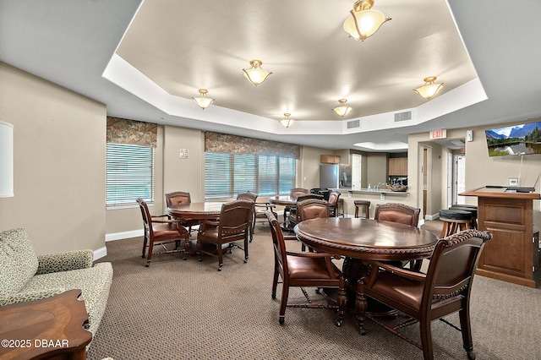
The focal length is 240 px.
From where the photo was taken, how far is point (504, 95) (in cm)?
325

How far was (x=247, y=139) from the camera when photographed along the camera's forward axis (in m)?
7.04

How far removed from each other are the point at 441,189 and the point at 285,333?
7.89 meters

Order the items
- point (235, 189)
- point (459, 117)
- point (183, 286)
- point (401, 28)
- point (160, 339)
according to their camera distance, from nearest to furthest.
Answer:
point (160, 339) → point (401, 28) → point (183, 286) → point (459, 117) → point (235, 189)

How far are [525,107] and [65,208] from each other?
6.89 metres

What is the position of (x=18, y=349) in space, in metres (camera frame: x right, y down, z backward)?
(-0.89, 0.60, -0.86)

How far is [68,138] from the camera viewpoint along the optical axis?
3.28m

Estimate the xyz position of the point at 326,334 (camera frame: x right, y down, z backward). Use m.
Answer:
(0.46, 1.27, -2.01)

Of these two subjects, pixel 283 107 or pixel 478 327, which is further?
pixel 283 107

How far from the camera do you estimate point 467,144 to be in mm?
5266

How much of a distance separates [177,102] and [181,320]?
152 inches

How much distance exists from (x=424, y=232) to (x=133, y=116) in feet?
16.6

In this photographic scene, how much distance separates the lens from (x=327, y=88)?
13.7ft

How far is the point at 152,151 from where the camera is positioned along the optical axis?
536 cm

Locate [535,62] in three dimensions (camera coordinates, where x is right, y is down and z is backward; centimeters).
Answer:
(256, -113, -236)

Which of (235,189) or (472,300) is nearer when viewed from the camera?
(472,300)

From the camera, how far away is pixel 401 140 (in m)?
7.50

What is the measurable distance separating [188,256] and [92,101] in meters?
2.79

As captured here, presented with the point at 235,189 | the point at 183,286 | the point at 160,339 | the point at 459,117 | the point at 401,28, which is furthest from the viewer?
the point at 235,189

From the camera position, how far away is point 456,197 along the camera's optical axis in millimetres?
8102

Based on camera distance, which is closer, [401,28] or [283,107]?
[401,28]

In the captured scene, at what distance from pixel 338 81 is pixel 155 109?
3119 millimetres

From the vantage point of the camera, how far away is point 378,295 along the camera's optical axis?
1858 millimetres
